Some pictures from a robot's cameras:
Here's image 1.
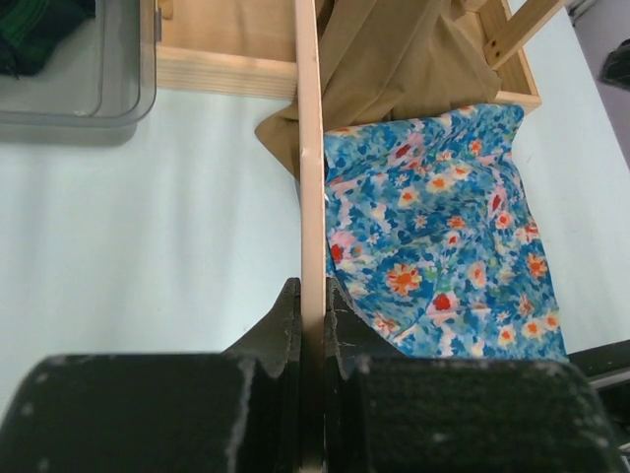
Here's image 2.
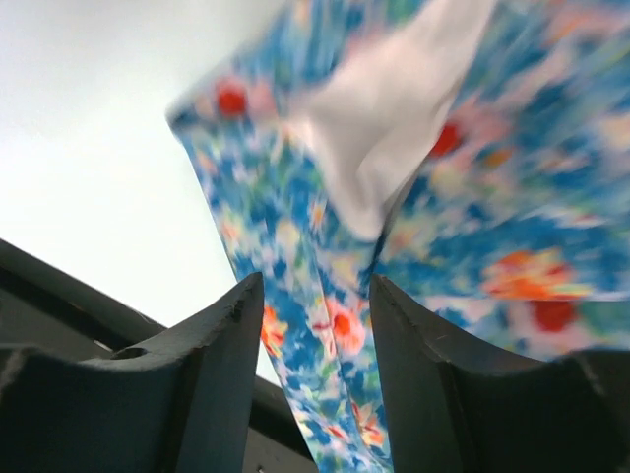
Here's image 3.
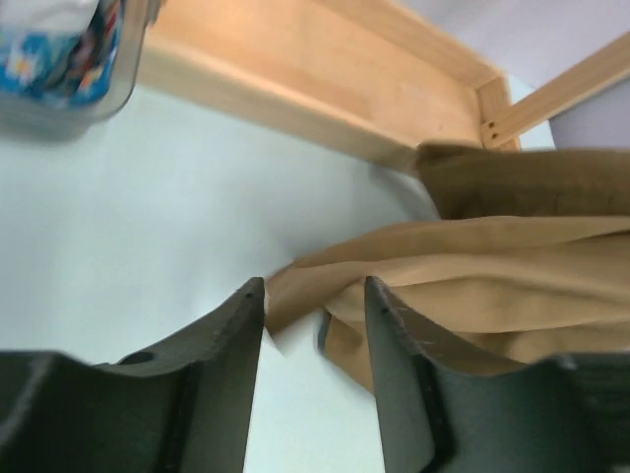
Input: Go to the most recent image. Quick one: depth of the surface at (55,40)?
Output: around 0.224 m
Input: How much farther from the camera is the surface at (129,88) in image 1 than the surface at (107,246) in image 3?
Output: 0.132 m
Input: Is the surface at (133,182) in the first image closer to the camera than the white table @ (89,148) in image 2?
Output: no
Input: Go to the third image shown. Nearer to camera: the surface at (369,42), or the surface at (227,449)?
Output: the surface at (227,449)
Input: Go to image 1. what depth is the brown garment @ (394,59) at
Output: around 0.405 m
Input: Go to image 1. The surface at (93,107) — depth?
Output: around 0.407 m
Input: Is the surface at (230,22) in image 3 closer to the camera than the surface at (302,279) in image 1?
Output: no
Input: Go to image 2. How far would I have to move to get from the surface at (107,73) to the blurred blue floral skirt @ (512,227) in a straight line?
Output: around 0.275 m
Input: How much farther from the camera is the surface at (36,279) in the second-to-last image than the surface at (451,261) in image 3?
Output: 0.053 m
